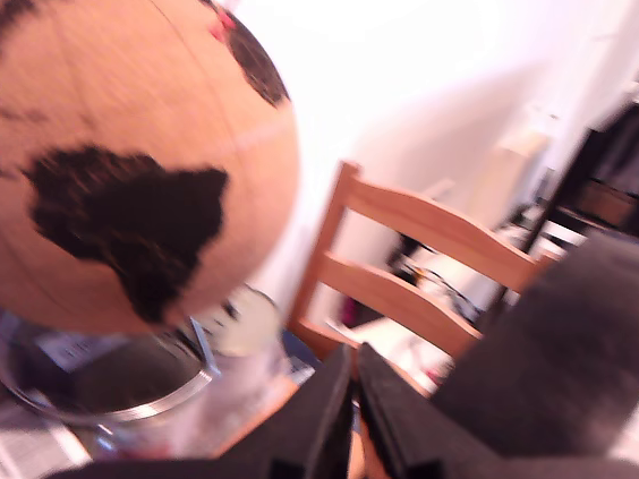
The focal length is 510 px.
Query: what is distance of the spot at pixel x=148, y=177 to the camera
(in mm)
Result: I'd say 267 mm.
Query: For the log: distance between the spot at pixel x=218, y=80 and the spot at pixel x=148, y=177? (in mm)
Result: ~67 mm
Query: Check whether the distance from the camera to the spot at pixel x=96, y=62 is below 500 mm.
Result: Yes
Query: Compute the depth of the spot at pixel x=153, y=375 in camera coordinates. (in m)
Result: 0.436 m, roughly.
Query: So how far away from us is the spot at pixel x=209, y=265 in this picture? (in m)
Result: Somewhere near 0.305 m.
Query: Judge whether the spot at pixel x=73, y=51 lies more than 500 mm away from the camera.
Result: No
